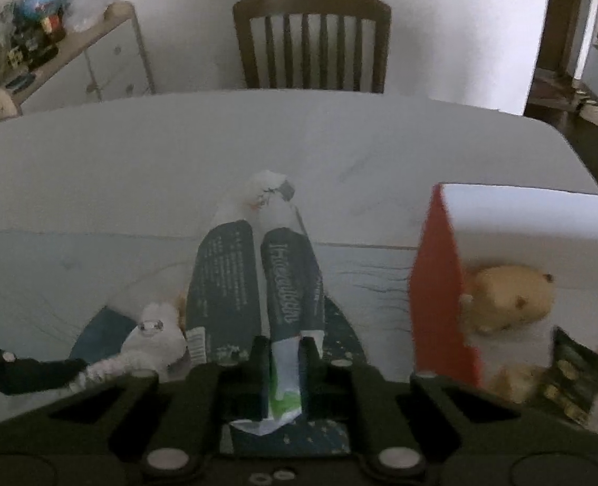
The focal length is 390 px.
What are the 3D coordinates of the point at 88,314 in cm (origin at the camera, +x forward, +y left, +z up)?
(30.7, 18.6, -6.3)

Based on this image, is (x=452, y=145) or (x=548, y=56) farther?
(x=548, y=56)

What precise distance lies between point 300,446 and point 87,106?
63.4cm

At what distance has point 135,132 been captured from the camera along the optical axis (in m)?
0.51

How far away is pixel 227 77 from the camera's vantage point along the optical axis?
1202 millimetres

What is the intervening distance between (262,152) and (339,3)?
75.9 centimetres

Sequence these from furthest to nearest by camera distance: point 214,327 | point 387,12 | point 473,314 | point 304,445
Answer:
point 387,12 > point 473,314 > point 304,445 > point 214,327

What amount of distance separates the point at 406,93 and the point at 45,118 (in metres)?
1.04

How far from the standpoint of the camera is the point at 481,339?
0.894 ft

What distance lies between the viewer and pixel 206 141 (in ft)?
1.55

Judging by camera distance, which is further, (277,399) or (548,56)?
(548,56)

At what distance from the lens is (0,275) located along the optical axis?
1.120 ft

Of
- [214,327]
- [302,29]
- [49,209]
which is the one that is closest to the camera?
[214,327]

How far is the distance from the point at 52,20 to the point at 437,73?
120.9 cm

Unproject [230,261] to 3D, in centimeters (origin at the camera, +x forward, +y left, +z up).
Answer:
(17.2, 3.0, -0.8)

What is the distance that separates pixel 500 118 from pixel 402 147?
184 millimetres

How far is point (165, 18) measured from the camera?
41.14 inches

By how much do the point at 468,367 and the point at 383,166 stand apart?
0.29m

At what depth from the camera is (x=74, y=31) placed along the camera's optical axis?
0.92 metres

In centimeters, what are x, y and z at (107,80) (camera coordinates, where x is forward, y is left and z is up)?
(94.2, 53.3, 46.2)

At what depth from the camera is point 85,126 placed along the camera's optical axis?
1.762 ft

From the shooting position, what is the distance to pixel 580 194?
0.23 m

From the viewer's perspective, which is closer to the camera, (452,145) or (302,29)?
(452,145)
